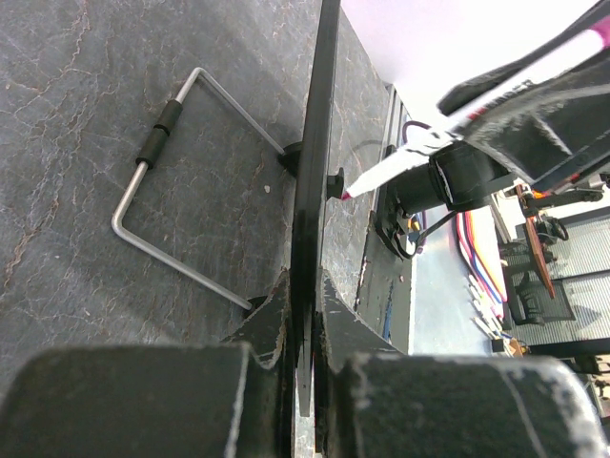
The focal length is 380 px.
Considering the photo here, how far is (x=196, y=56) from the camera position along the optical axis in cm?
28.5

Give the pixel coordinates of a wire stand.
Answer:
(127,197)

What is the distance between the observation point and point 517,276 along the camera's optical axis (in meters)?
4.156

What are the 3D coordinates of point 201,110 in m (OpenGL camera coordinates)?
(-0.080, 0.088, -0.273)

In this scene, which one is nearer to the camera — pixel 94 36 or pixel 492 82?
pixel 492 82

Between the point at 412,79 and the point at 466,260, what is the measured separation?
395 millimetres

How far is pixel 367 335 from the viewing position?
0.276ft

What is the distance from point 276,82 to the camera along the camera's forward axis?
14.70 inches

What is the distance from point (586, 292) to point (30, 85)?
4236 mm

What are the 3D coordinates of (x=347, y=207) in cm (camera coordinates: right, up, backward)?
(4.1, 2.5, -42.4)

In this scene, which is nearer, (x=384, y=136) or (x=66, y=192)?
(x=66, y=192)

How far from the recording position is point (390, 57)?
2.279ft

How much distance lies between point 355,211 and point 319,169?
331 millimetres

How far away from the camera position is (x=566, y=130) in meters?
0.190

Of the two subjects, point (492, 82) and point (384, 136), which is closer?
point (492, 82)

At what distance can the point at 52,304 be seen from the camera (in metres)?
0.161

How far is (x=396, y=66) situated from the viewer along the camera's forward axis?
0.709m

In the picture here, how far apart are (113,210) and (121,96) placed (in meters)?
0.073
